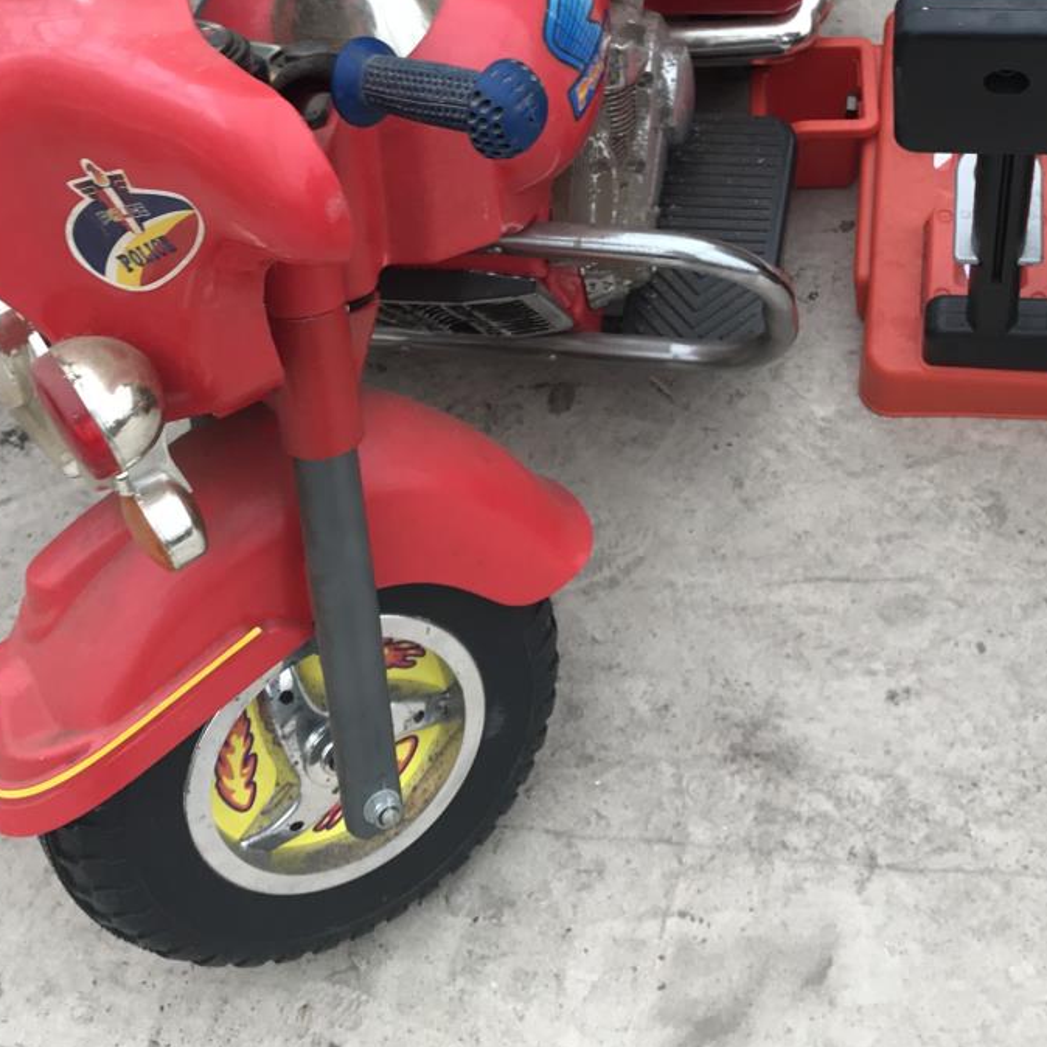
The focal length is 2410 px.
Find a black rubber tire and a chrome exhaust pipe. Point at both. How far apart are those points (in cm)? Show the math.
Black rubber tire: pixel (271, 928), depth ≈ 105.7 cm
Chrome exhaust pipe: pixel (634, 260), depth ≈ 109.0 cm
Offset across the image ≈ 33.3 cm
Depth offset = 109.0 - 105.7 = 3.3 cm
Distance = √(offset across the image² + depth offset²) = √(33.3² + 3.3²) = 33.5 cm
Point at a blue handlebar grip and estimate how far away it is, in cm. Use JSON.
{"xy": [443, 97], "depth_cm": 84.7}
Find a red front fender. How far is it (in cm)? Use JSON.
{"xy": [233, 601], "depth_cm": 98.4}
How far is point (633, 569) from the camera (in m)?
1.23
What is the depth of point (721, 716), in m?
1.18
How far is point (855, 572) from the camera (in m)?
1.23
